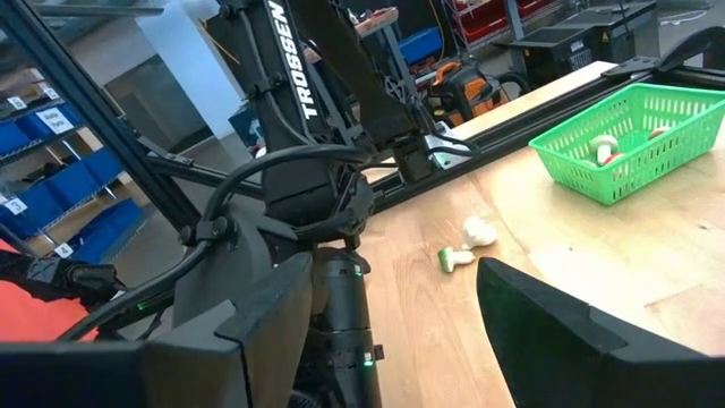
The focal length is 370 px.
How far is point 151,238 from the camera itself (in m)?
3.596

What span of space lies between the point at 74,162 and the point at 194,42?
190.8 cm

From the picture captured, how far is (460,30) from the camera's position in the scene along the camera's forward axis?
3473mm

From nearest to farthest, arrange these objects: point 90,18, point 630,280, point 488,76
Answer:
point 630,280
point 488,76
point 90,18

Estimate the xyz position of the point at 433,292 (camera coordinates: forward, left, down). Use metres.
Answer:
(0.392, -0.075, 0.093)

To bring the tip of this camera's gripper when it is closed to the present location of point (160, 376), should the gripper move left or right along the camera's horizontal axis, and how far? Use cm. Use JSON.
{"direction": "left", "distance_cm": 3.1}

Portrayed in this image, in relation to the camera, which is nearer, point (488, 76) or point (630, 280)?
point (630, 280)

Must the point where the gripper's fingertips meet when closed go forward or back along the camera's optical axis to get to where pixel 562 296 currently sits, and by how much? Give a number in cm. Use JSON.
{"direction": "back", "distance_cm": 3.0}

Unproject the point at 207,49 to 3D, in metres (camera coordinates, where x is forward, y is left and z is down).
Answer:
(4.307, 1.823, -1.838)

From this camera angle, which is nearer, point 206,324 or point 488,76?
point 206,324

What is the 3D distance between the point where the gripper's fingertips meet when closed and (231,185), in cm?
11.9

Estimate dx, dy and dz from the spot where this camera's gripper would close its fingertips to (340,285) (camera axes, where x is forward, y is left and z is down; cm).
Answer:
(12.9, 2.5, 3.3)

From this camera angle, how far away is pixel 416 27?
3613mm

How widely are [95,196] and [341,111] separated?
277.4 cm

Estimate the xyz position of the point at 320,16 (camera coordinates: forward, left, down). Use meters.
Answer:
(0.381, 0.044, -0.196)

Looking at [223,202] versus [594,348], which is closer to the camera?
[594,348]

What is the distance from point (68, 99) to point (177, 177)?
16.2 cm

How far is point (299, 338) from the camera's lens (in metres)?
0.088

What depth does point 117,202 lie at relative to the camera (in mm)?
3784

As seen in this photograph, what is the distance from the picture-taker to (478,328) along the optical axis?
1.088 feet

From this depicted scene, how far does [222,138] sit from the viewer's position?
4704mm

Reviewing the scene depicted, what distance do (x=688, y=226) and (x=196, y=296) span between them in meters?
0.393

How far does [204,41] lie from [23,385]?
499.1 centimetres

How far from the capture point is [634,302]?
0.936ft

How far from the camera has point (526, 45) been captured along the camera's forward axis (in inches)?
82.64

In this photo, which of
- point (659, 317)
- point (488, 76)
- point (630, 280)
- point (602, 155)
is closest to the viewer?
point (659, 317)

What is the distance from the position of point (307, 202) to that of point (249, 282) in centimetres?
8.9
